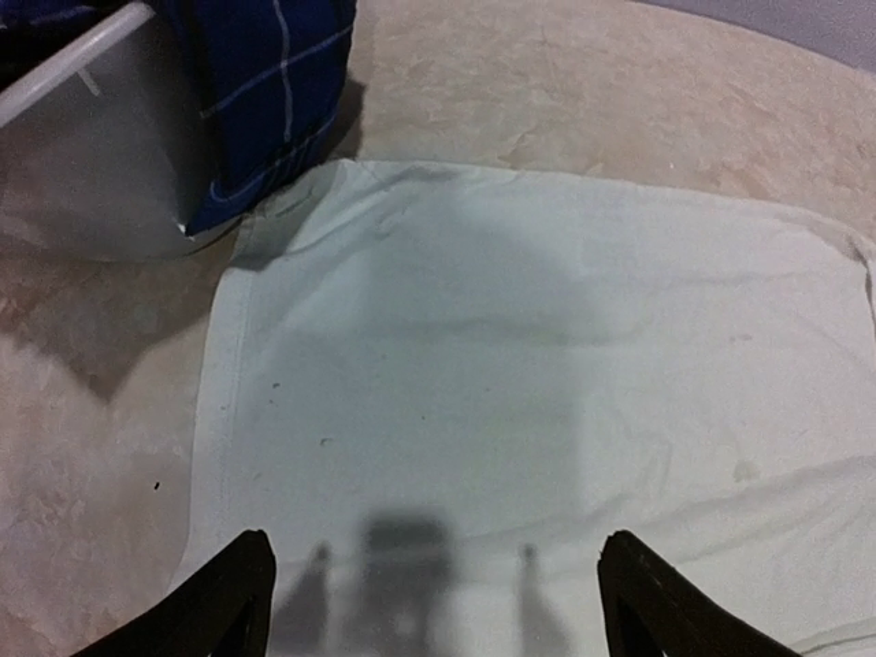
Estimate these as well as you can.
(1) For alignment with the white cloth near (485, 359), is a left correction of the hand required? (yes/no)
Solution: no
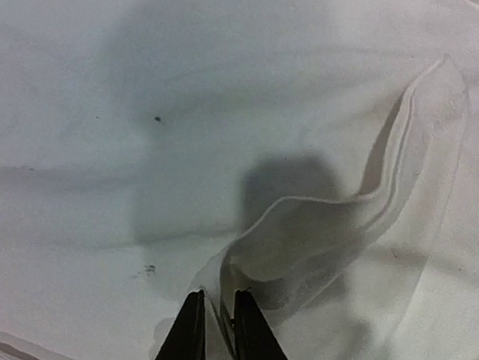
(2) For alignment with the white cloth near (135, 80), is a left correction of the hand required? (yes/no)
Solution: yes
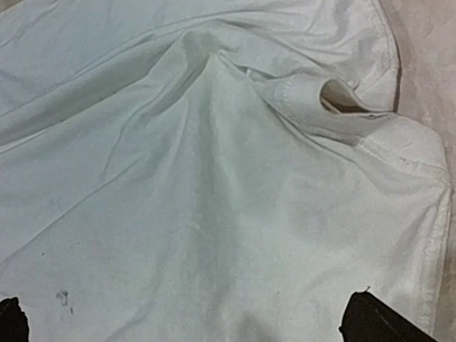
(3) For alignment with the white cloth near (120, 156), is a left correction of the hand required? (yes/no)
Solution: yes
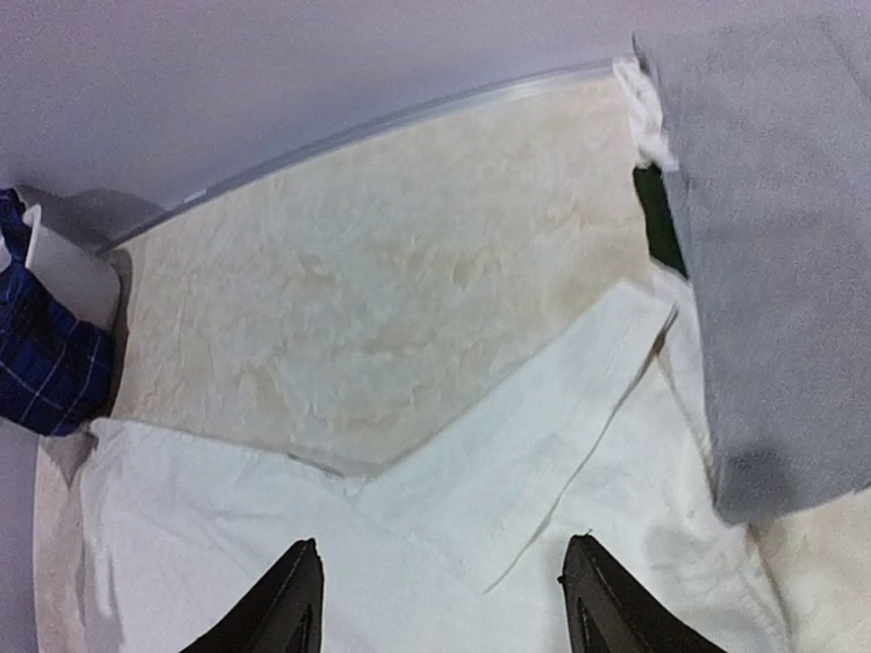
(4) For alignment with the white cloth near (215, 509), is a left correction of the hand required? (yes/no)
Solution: yes
